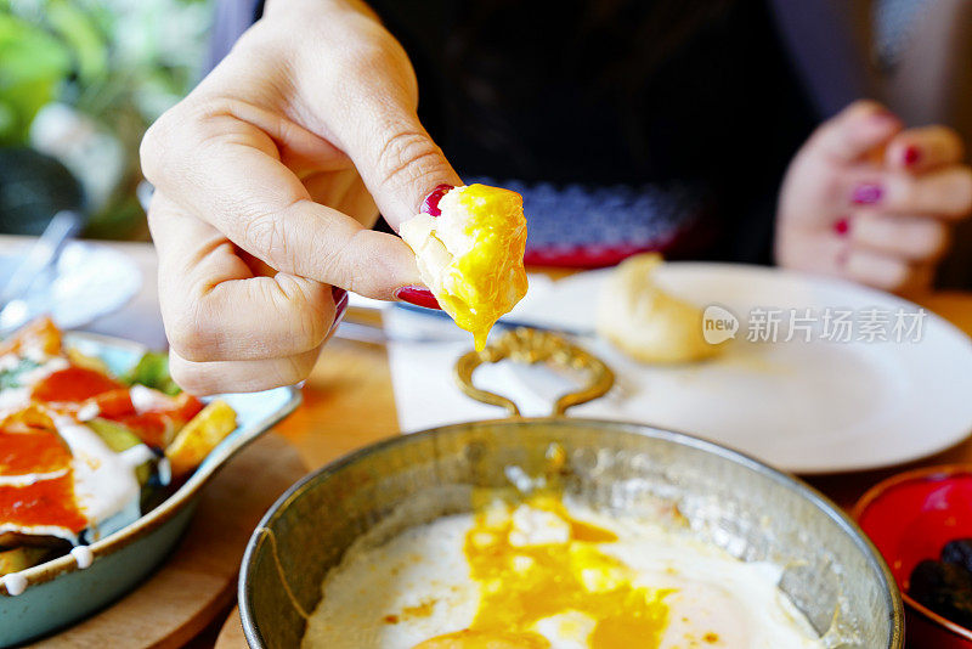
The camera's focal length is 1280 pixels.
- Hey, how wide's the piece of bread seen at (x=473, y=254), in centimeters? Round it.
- I'd estimate 3 centimeters.
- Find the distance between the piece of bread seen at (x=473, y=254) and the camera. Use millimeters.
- That's 310 millimeters.
